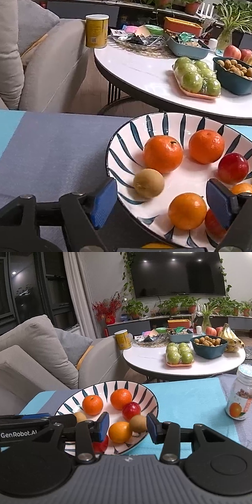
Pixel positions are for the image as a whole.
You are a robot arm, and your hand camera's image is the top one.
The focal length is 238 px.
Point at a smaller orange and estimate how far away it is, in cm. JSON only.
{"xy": [187, 210], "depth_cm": 17.8}
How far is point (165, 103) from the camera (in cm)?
62.3
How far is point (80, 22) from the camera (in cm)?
75.4
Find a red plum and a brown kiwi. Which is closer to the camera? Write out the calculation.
Red plum: pixel (232, 168), depth ~ 23.6 cm
Brown kiwi: pixel (149, 183), depth ~ 19.8 cm
Comparison: 19.8 < 23.6
Answer: brown kiwi
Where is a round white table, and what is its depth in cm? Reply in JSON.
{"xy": [147, 80], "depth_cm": 69.1}
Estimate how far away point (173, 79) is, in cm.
73.1
